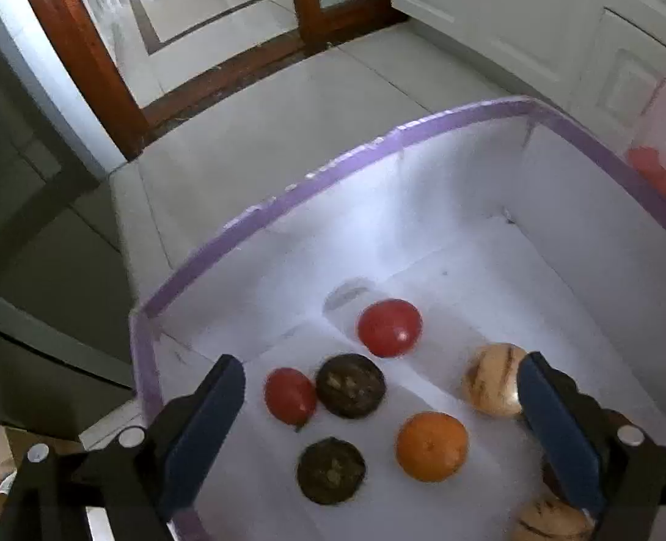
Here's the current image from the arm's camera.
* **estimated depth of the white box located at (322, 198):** 17.0 centimeters
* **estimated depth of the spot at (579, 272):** 20.1 centimeters
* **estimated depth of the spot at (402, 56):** 112.4 centimeters
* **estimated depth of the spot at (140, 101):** 129.8 centimeters
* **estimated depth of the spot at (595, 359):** 19.5 centimeters
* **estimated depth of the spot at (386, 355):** 21.7 centimeters
